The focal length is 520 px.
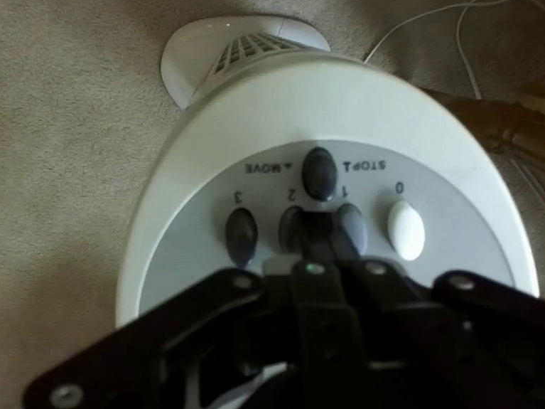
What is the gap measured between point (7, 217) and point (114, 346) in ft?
3.080

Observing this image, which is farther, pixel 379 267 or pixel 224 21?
pixel 224 21

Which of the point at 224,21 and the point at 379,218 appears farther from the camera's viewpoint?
the point at 224,21

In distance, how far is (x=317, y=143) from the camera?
6.38 inches

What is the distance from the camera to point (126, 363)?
0.092 meters

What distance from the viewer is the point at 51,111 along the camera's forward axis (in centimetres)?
86.0

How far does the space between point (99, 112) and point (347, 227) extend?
79.4 centimetres

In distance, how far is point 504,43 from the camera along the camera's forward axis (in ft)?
2.906

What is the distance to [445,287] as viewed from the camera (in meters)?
0.125

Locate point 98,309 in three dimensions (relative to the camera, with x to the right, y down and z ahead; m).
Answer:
(-0.340, 0.206, 0.994)

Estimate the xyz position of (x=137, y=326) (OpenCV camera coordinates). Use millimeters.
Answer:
(-27, 24, 102)

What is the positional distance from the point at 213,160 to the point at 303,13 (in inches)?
29.35

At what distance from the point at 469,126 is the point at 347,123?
0.518m

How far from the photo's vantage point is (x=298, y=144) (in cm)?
16.2

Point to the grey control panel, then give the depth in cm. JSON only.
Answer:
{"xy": [192, 254], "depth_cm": 16.8}

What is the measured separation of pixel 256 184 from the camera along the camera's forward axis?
16.3 centimetres

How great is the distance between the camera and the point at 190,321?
104 mm

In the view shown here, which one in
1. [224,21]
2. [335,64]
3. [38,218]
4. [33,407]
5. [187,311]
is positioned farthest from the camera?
[38,218]
